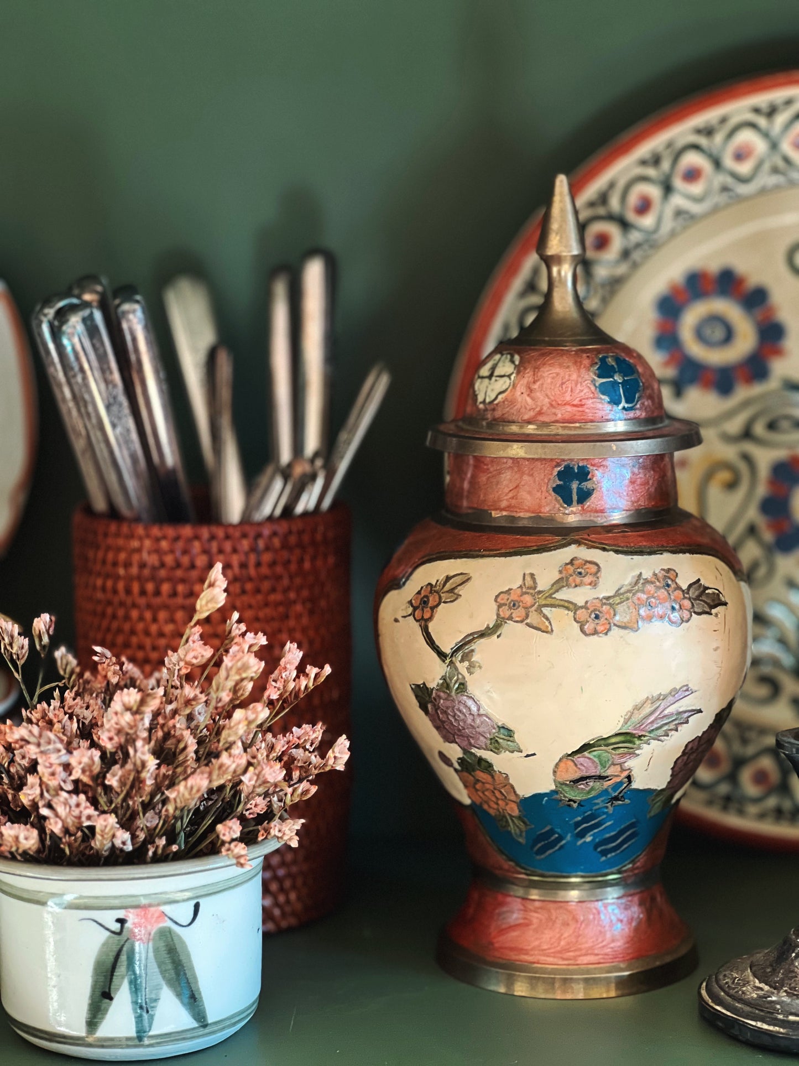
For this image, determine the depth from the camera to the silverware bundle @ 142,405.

about 687 millimetres

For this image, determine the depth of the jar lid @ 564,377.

about 626 millimetres

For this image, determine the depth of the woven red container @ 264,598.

about 672 millimetres

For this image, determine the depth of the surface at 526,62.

about 745 millimetres

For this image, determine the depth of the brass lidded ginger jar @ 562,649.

about 606 millimetres

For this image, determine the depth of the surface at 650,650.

about 608 millimetres

